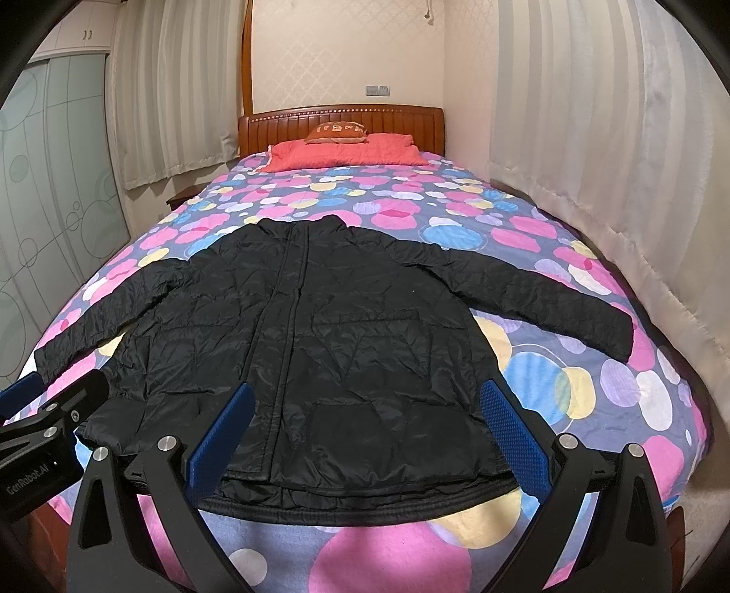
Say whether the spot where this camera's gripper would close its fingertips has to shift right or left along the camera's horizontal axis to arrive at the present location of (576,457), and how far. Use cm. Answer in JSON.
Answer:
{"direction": "right", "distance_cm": 5.7}

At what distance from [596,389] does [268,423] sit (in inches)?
15.62

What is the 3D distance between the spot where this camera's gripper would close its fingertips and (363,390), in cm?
14.1

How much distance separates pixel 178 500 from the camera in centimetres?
4.0

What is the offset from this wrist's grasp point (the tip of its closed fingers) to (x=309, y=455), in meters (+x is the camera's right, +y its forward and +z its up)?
(-0.050, 0.072, -0.086)

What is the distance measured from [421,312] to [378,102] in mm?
1873

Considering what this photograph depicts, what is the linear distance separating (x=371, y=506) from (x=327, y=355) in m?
0.165

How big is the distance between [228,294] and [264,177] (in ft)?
3.655

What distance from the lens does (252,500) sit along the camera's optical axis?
0.170 m

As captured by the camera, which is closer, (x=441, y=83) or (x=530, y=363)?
(x=530, y=363)

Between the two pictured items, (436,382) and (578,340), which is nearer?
(436,382)

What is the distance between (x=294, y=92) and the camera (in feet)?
4.814

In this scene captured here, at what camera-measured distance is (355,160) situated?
134.8 cm

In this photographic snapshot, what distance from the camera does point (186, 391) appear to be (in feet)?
0.754

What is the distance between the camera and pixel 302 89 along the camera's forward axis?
1.462 m

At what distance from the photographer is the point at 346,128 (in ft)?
4.471

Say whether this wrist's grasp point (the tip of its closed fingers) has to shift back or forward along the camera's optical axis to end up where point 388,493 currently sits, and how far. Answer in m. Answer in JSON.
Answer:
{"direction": "forward", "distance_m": 0.053}

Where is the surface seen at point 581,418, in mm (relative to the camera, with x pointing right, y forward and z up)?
(254, 242, -136)

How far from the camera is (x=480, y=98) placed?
40.56 inches

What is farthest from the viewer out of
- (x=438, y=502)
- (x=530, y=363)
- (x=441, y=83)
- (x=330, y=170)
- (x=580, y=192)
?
(x=441, y=83)

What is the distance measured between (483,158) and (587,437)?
52.71 inches

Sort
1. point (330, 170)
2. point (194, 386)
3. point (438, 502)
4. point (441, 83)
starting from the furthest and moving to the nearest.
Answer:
1. point (441, 83)
2. point (330, 170)
3. point (194, 386)
4. point (438, 502)

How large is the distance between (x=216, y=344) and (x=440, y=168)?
141.7 cm

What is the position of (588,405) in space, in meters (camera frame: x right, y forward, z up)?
(0.274, 0.254, -0.126)

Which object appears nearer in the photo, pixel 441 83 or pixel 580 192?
pixel 580 192

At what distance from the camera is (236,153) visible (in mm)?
1628

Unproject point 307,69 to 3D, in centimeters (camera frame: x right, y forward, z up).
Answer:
(-42.6, 136.6, 161.2)
